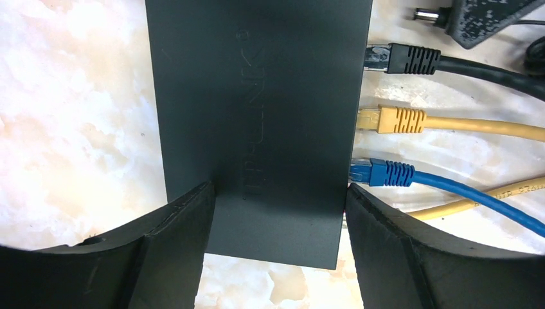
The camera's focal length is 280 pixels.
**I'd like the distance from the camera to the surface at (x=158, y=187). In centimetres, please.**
18.7 cm

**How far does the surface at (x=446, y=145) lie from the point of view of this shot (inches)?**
5.9 in

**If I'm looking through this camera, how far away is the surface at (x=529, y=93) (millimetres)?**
128 mm

